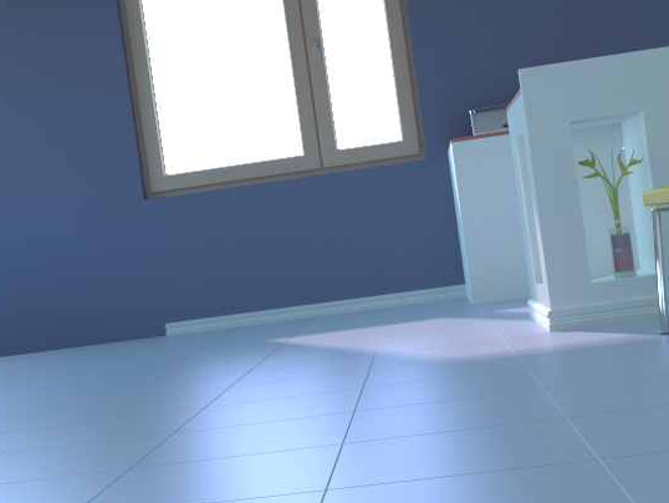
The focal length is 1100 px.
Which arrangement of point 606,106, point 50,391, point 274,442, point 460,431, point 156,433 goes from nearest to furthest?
point 460,431 < point 274,442 < point 156,433 < point 606,106 < point 50,391

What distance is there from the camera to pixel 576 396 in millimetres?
2114

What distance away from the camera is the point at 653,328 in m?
3.09

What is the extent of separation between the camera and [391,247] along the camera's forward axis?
5.61 m

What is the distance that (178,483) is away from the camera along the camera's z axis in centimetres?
178

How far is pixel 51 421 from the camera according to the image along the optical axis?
2.80m

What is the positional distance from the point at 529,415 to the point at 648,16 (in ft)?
13.0

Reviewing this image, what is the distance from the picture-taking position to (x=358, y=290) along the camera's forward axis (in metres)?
5.62

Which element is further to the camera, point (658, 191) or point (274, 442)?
point (658, 191)

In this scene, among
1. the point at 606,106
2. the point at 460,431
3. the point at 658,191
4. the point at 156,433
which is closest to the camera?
the point at 460,431

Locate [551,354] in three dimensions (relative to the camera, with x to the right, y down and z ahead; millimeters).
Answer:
(550, 261, 2810)

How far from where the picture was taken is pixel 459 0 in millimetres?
5557

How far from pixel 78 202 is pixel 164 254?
529 millimetres

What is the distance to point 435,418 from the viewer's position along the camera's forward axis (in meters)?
2.07

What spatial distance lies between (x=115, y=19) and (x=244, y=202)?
1159 mm

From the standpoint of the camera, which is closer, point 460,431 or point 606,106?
point 460,431

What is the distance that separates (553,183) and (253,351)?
1.31 metres

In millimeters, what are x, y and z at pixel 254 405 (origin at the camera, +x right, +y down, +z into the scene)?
(-190, 363, 2593)

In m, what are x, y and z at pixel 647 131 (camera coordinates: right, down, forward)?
(0.94, -0.36, 3.34)

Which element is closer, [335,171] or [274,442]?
[274,442]

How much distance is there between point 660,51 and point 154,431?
193 centimetres

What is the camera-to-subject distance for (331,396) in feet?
8.42

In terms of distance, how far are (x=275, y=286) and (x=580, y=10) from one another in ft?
6.72
